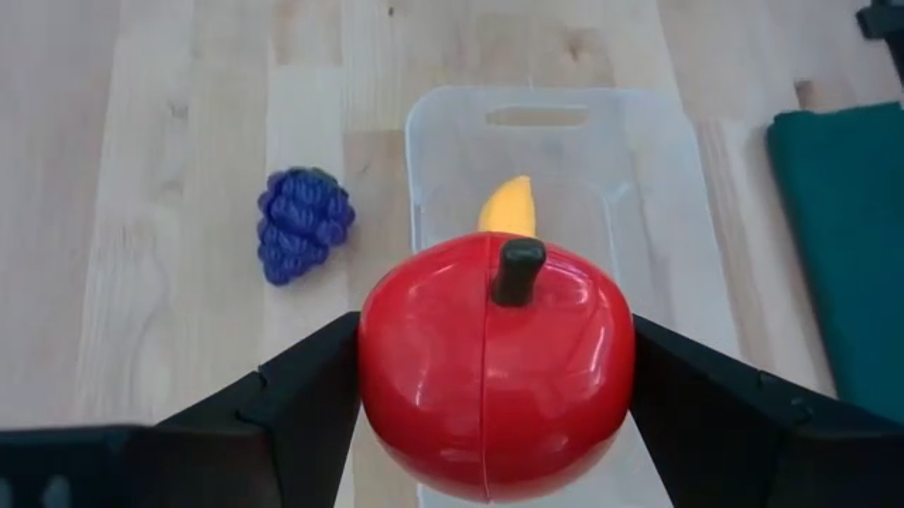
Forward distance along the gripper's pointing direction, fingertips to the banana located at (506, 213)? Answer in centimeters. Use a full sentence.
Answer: The forward offset of the banana located at (506, 213) from the gripper's fingertips along the gripper's pointing direction is 13.5cm.
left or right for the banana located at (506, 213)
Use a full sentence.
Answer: Aligning the TCP with the banana located at (506, 213) requires a shift to the right.
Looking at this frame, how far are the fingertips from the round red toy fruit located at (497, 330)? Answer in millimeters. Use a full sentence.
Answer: Measured at the fingertips, my distance to the round red toy fruit located at (497, 330) is 31mm.
